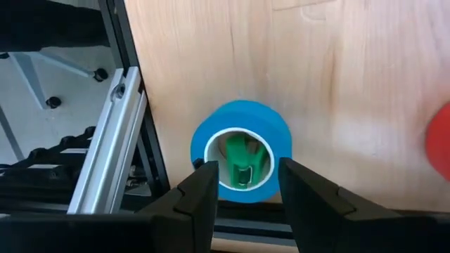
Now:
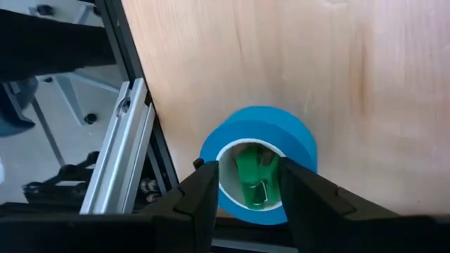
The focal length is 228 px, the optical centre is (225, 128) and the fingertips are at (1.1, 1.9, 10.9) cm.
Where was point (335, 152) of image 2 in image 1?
[306, 140]
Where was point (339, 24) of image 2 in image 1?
[316, 38]
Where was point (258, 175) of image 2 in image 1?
[248, 161]
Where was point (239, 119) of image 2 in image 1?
[228, 111]
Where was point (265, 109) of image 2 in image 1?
[250, 103]
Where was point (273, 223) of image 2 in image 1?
[254, 201]
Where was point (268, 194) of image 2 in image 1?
[253, 176]
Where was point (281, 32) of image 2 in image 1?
[268, 38]
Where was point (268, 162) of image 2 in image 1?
[254, 150]
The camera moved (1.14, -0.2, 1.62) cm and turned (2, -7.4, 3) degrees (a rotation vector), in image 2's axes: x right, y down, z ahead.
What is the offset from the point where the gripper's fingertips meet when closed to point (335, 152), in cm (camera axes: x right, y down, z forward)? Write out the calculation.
Same point in image 1: (306, 140)
Lens distortion: small
With the camera's turn undone = (306, 140) rotated by (-2, 7.4, -3) degrees = (342, 144)
Parallax in y = 144 - 152 = -8 px, too small to triangulate
Estimated depth ~ 11.7 cm
Right of the camera = (x - centre x) * depth / focal length = (335 - 225) * 11.7 / 228 = 5.6 cm
Down from the camera = (y - centre y) * depth / focal length = (152 - 128) * 11.7 / 228 = 1.2 cm
Offset = (right, down, depth) - fingertips = (5.6, 1.2, 11.7) - (1.1, 1.9, 10.9) = (4.5, -0.7, 0.8) cm
Between the fingers? maybe
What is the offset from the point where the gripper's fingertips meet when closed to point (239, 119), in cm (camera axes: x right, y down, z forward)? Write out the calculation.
Same point in image 1: (228, 111)
Lens distortion: small
With the camera's turn undone = (228, 111) rotated by (-2, 7.4, -3) degrees = (257, 118)
Parallax in x = 257 - 239 = 18 px
Pixels from centre = 257 - 225 = 32 px
Depth = (focal length * move right - pixels from centre * move ahead) / parallax = (228 * 1.14 - 32 * 1.62) / 18 = (259.92 - 51.84) / 18 = 208.08 / 18 = 11.6 cm
Right of the camera = (x - centre x) * depth / focal length = (239 - 225) * 11.6 / 228 = 0.7 cm
Down from the camera = (y - centre y) * depth / focal length = (119 - 128) * 11.6 / 228 = -0.5 cm
Offset = (right, down, depth) - fingertips = (0.7, -0.5, 11.6) - (1.1, 1.9, 10.9) = (-0.4, -2.4, 0.7) cm
Between the fingers? no
